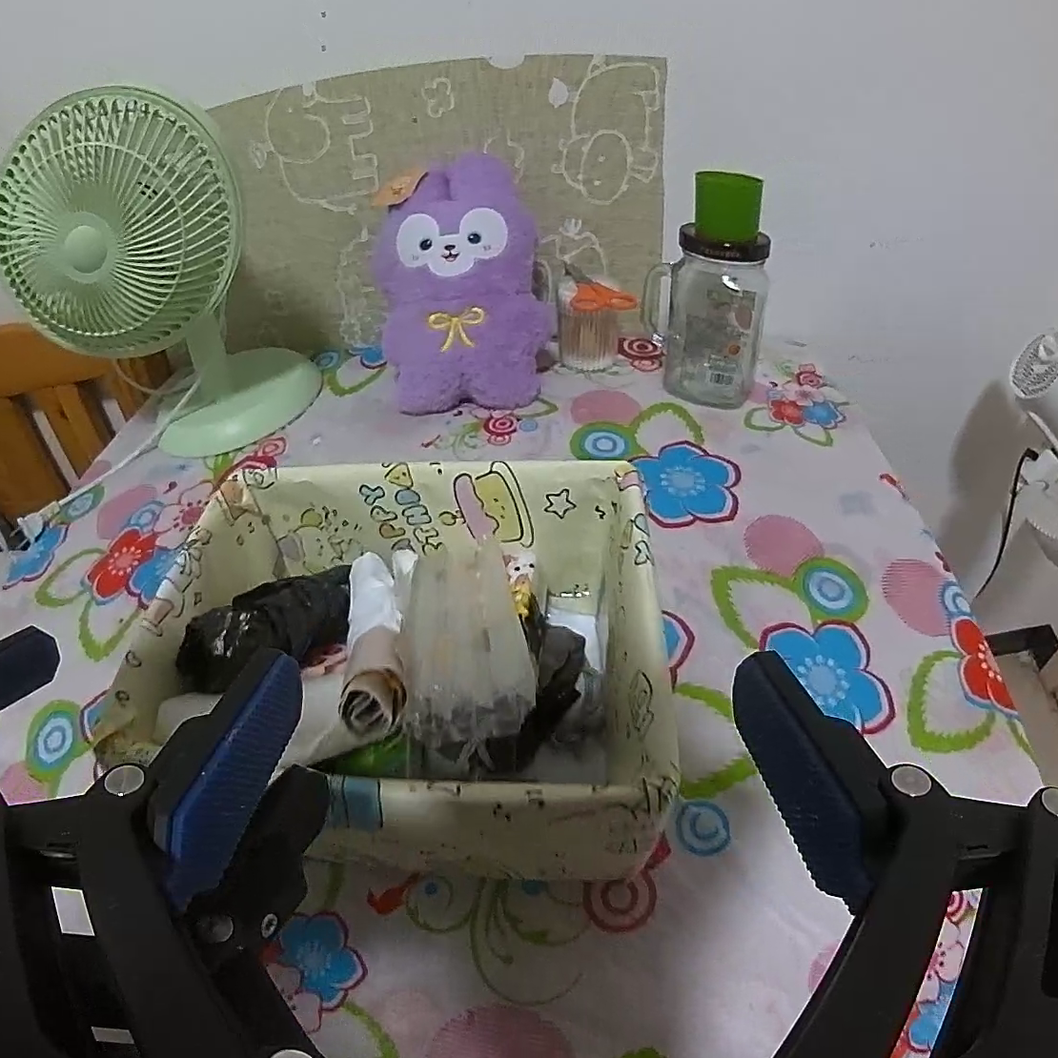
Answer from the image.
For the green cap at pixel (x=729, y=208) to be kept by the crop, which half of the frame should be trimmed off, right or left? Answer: left
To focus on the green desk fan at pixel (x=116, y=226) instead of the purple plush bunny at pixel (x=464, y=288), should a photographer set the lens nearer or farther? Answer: nearer
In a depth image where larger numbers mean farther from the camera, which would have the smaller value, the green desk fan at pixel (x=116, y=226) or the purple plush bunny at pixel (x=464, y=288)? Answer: the green desk fan
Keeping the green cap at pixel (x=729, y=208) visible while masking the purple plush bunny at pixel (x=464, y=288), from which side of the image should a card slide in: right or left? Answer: left
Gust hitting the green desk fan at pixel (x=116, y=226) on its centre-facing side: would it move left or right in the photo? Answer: left
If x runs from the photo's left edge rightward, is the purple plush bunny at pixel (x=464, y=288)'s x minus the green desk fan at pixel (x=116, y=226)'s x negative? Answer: no
